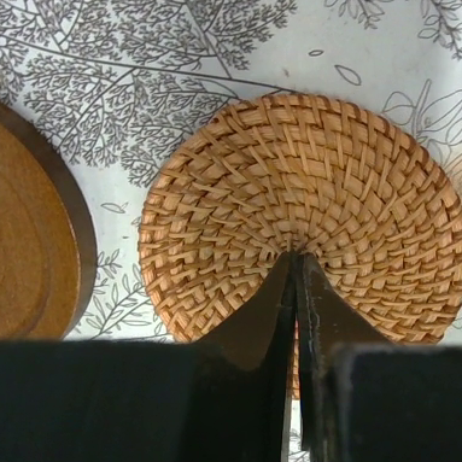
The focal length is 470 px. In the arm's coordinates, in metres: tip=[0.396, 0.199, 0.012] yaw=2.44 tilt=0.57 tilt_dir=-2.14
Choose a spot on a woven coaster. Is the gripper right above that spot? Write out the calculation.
Woven coaster: pixel (286, 173)
Spot straight below the gripper: (300, 254)
Offset right in the image ≈ -0.003 m
Offset up in the image ≈ 0.029 m
Image right, in the arm's axes = (cos(yaw), sin(yaw)) = (cos(2.44), sin(2.44)) = (-0.764, 0.645)
Image up, in the arm's axes = (-sin(yaw), cos(yaw)) = (-0.645, -0.764)
Move = offset right * image right + offset up * image up = -0.003 * (-0.764, 0.645) + 0.029 * (-0.645, -0.764) = (-0.016, -0.024) m
Goal = tip + move = (0.396, 0.199) + (-0.016, -0.024) = (0.380, 0.175) m
Distance to move = sqrt((-0.016)^2 + (-0.024)^2) = 0.029 m
Lined up (within 0.02 m)? 0.029 >= 0.02, so no
